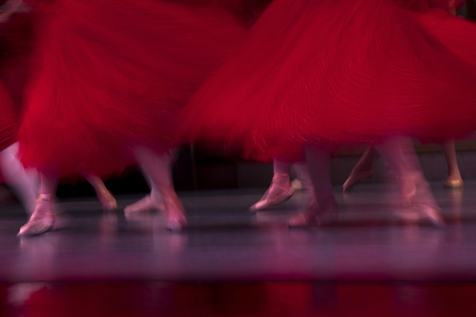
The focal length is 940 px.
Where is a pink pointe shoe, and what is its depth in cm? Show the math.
Pixel: (420, 199)
Edges: (405, 175), (437, 227)
Span in the image = sqrt((437 - 405)^2 + (227 - 175)^2) = 61 px
True span: about 22.6 cm
Distance = focal length * true span / span in the image = 940 * 22.6 / 61 = 348.3 cm
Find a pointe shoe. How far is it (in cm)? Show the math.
Pixel: (313, 214)
Edges: (287, 225), (337, 205)
Span in the image = sqrt((337 - 287)^2 + (225 - 205)^2) = 54 px
True span: about 21.3 cm
Distance = focal length * true span / span in the image = 940 * 21.3 / 54 = 370.8 cm
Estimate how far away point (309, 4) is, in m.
3.495
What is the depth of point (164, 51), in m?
3.864
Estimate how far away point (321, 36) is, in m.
3.412
